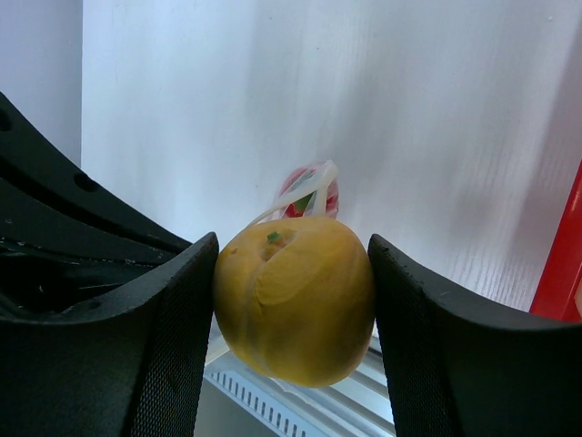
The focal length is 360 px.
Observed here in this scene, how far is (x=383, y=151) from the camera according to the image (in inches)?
11.35

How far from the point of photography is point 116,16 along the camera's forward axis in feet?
1.781

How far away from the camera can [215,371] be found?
0.446 m

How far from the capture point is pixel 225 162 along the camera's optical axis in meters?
0.405

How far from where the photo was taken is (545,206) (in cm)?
22.4

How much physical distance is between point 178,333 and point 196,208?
0.358m

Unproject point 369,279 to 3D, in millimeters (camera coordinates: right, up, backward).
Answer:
(27, -21, -129)

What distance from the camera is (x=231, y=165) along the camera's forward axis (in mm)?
399

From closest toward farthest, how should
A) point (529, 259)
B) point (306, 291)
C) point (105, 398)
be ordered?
1. point (105, 398)
2. point (306, 291)
3. point (529, 259)

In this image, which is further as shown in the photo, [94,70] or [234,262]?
[94,70]

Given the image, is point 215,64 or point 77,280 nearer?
point 77,280

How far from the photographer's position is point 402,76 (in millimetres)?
274

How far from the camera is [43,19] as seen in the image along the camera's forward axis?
604 mm

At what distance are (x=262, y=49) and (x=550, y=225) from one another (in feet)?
0.975

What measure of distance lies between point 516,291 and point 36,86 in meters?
0.765

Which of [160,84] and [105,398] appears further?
[160,84]

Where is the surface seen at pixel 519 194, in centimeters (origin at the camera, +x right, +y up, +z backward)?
(14.8, 1.7, -23.2)

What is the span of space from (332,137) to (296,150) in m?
0.042

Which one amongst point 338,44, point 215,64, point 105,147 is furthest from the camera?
point 105,147

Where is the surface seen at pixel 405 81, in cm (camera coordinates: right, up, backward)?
(8.5, 10.8, -27.3)

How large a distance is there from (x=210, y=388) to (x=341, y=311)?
405mm

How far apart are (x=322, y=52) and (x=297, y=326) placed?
0.899 feet

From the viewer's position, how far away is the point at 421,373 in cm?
9.0
